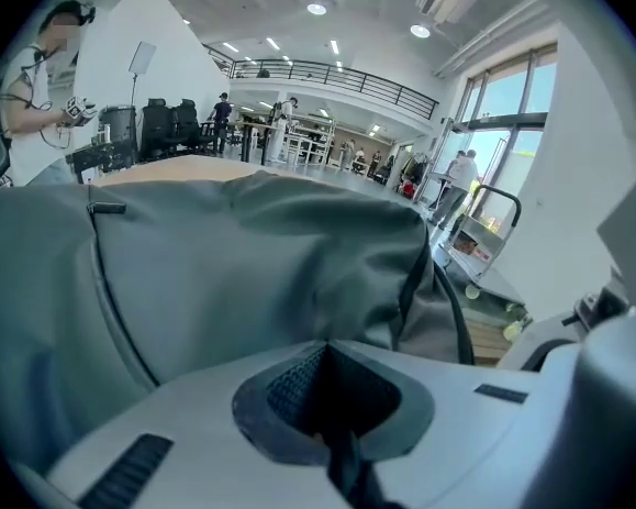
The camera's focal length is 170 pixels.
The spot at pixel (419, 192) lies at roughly 4.4 m from the camera.
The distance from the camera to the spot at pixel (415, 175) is 4.2 m.
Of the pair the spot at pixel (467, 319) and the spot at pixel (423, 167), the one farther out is the spot at pixel (423, 167).
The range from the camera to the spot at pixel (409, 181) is 4.4 m.
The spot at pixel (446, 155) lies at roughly 3.6 m from the camera.
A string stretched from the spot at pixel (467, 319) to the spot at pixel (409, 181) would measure 4.7 m.
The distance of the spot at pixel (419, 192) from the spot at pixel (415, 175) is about 0.5 m.
